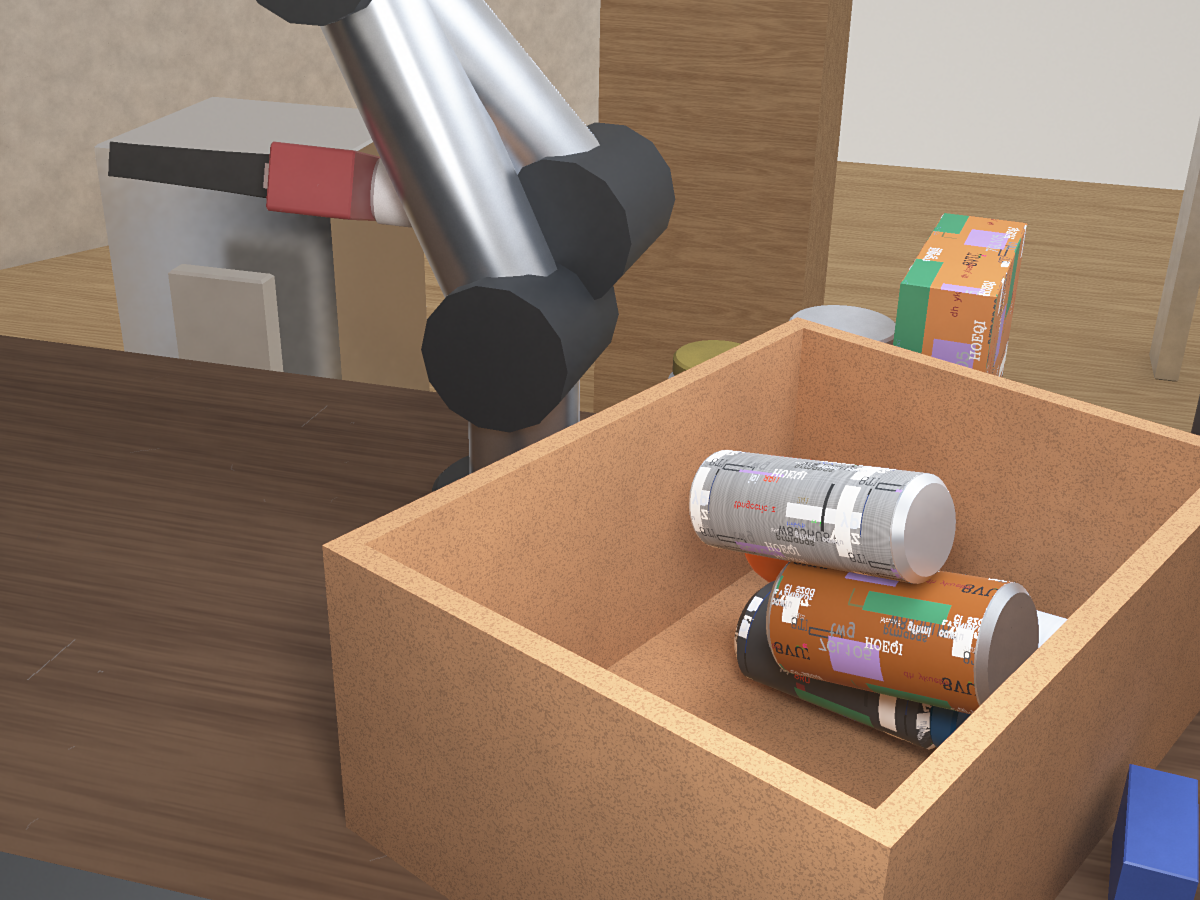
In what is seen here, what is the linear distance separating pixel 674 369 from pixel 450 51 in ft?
0.933

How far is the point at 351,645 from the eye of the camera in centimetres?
65.4

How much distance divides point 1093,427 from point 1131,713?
178 mm

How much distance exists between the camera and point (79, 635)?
86.8 cm

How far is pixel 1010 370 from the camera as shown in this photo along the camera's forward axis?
3447 millimetres

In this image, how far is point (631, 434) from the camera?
0.784m

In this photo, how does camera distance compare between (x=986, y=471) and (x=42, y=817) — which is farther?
(x=986, y=471)

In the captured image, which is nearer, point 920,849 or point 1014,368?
point 920,849

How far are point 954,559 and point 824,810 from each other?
0.426 metres

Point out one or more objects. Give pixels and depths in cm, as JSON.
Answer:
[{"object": "can", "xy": [902, 633], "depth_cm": 66.0}]

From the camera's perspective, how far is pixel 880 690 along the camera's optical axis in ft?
2.245

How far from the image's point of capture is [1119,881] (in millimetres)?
641

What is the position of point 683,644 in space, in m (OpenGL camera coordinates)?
(0.052, -0.122, -0.865)

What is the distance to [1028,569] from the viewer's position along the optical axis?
847 mm

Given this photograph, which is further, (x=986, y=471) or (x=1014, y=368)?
(x=1014, y=368)

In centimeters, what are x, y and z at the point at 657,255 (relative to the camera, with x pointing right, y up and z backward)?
(11.7, 39.5, -280.0)

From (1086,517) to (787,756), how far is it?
22.7cm

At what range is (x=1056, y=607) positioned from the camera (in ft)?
2.766
